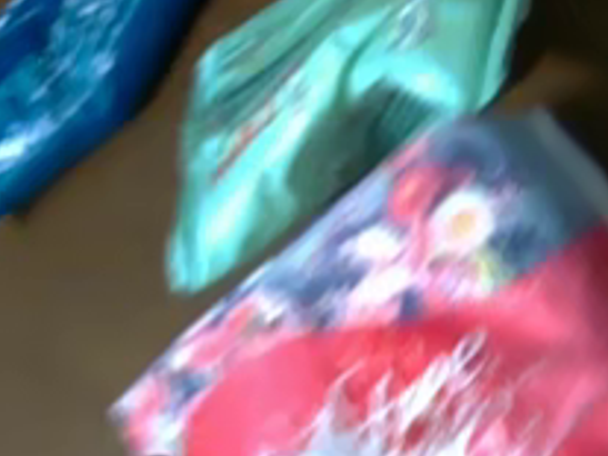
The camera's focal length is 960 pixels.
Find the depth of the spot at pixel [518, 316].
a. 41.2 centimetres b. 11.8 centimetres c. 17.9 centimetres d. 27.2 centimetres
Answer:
c
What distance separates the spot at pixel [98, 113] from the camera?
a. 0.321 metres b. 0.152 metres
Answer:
a
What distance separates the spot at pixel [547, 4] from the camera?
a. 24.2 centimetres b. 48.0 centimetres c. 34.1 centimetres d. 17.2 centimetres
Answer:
a
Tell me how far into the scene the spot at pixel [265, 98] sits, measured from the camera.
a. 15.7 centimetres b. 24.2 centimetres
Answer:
b
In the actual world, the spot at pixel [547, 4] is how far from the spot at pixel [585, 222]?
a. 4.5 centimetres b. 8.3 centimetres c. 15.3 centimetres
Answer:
b
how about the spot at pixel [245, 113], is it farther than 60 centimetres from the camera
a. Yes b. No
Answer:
b
